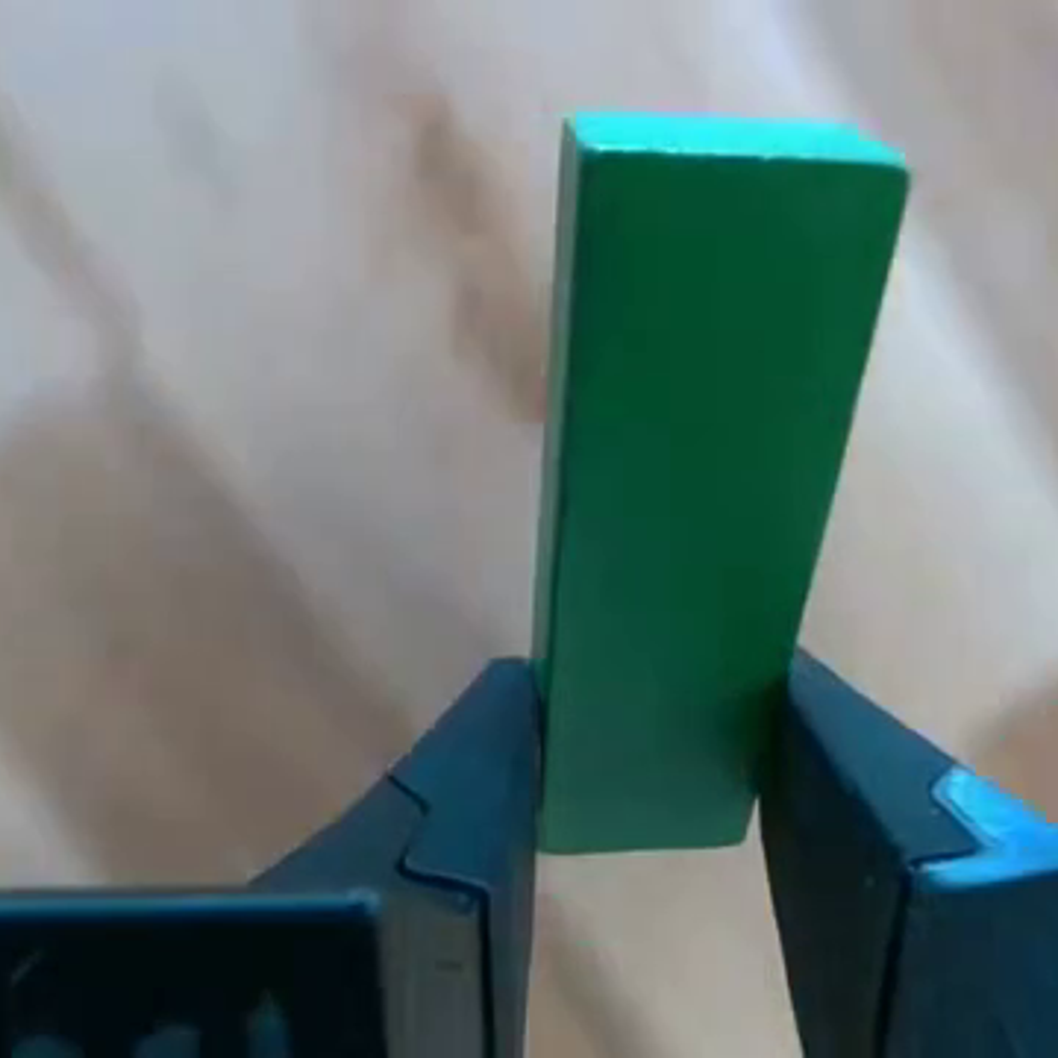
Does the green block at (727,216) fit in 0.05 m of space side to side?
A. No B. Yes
B
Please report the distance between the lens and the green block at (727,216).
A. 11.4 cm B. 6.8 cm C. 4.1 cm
B
